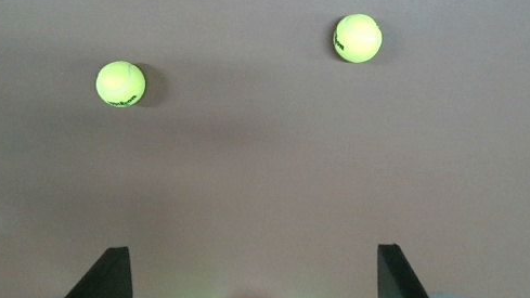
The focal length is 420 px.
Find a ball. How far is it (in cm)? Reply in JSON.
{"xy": [358, 38], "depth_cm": 57.8}
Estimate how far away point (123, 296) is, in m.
0.14
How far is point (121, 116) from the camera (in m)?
0.67
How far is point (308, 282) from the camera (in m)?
0.73
